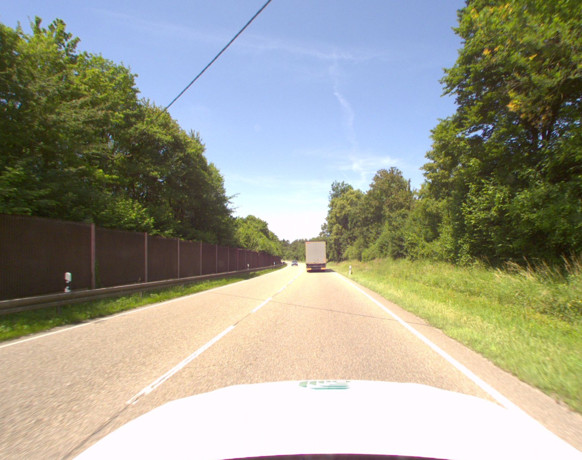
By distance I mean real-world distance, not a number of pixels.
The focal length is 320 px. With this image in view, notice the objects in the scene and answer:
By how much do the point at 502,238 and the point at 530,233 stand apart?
6.28ft

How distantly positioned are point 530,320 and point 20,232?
14.2 meters

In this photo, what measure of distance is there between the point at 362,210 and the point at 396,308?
39.2 meters

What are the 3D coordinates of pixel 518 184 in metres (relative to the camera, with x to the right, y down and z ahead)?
(8.40, -1.65, 11.24)

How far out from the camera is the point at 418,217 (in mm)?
25908

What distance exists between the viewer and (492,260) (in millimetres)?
14479

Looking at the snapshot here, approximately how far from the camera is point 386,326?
6.96 meters

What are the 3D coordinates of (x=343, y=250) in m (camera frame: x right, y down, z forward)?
(12.48, 4.67, 72.37)

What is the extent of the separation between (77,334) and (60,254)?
5673 mm

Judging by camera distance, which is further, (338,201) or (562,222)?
(338,201)

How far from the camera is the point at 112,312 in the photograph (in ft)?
34.6

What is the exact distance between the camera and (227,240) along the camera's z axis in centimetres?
3517

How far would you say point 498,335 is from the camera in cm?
498

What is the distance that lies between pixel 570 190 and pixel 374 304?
6662 millimetres

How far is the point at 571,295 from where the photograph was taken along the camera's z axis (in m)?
6.95

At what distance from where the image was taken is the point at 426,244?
20.5 metres

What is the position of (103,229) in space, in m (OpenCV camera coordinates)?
(-7.77, 0.05, 14.32)

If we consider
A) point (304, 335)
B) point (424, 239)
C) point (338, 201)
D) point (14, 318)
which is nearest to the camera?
point (304, 335)

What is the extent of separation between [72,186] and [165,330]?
9193mm

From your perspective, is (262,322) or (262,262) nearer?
(262,322)

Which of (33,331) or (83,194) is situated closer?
(33,331)

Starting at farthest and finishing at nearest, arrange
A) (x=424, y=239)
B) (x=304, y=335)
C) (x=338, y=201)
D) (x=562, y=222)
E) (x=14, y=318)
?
(x=338, y=201), (x=424, y=239), (x=14, y=318), (x=562, y=222), (x=304, y=335)

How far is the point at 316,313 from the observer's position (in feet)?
30.3
